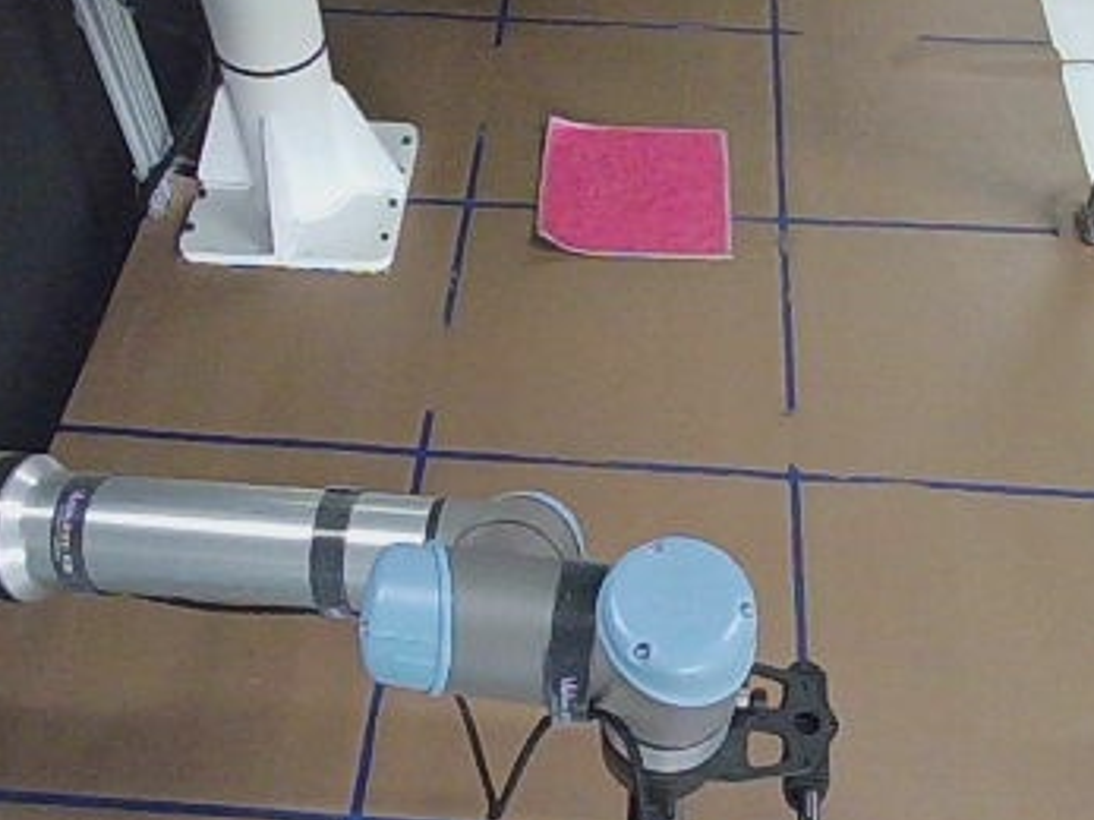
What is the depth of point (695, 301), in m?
1.389
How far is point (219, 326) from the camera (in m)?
1.352
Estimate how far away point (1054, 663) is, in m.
1.110
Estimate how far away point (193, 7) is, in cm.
123.3
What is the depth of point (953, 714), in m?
1.083
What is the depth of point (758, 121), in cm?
157.6
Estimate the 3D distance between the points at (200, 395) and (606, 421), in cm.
45.5
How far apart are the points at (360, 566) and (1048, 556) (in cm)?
77.9
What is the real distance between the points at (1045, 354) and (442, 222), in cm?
73.9
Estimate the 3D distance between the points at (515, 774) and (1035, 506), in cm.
61.1
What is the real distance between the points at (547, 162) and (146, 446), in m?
0.633
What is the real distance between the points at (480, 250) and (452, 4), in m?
0.533
